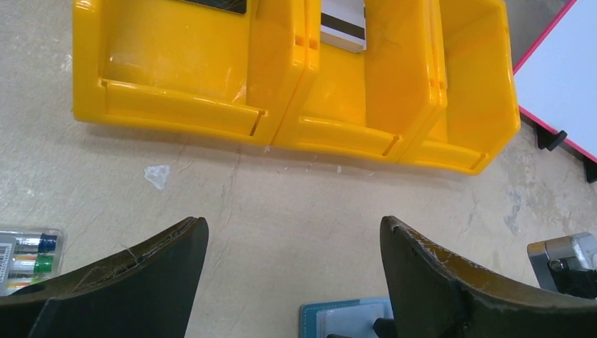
For the bin at (182, 108) versus point (525, 24), the deeper object is point (525, 24).
For point (594, 38) versus point (91, 129), the deeper object is point (594, 38).
For point (263, 248) versus point (63, 144), the deeper object is point (263, 248).
Point (46, 195) lies at roughly 0.206 metres from the camera.
The depth of point (278, 139) is 0.244 metres.
In the real scene, point (525, 24) and the bin at (182, 108) are separated by 0.566 metres, point to point.
